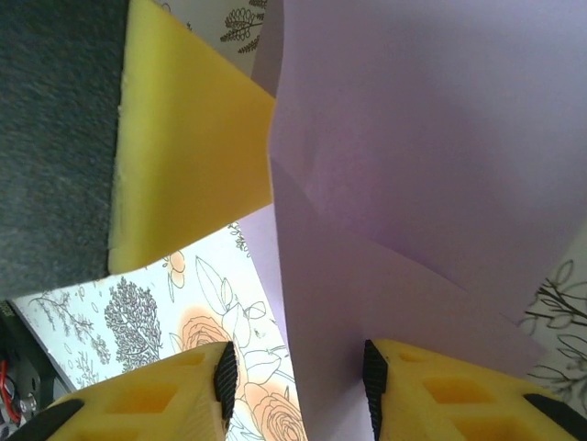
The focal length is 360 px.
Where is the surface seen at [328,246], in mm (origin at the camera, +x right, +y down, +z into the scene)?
(8, 7, 94)

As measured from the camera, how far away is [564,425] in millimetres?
55

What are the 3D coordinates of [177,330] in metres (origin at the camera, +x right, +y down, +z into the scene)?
(-0.054, 0.050, 0.163)

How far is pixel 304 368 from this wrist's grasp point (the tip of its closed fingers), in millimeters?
5

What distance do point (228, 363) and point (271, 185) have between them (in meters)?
0.044

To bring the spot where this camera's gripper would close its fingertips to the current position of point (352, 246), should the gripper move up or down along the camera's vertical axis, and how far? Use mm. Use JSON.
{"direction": "up", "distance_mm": 29}

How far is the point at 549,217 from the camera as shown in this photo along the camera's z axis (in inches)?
2.94

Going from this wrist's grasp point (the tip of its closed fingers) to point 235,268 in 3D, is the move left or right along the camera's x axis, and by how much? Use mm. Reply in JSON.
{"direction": "left", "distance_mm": 24}

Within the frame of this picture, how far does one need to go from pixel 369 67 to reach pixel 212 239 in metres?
0.085

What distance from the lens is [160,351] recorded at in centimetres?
17.4

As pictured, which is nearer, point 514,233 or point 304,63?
point 514,233

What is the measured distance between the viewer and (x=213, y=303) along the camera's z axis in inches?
5.70

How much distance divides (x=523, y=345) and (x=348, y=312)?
0.041 metres

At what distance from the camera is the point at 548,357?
0.078m

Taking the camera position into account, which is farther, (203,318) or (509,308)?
(203,318)

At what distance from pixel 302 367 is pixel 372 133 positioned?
0.212 ft

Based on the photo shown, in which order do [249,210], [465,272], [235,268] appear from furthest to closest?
[235,268] > [465,272] > [249,210]

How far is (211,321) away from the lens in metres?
0.147

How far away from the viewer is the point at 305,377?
3.79 inches

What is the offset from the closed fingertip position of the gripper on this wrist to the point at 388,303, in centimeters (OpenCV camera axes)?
(2.3, -1.4, 0.1)

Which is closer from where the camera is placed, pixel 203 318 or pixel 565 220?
pixel 565 220

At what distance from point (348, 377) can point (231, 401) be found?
0.107 ft

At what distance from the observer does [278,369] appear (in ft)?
0.420

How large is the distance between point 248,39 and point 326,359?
0.102 m

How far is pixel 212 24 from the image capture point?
0.125m

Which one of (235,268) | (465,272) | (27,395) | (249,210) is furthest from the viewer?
(27,395)

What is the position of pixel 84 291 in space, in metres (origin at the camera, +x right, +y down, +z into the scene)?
(-0.130, 0.044, 0.218)
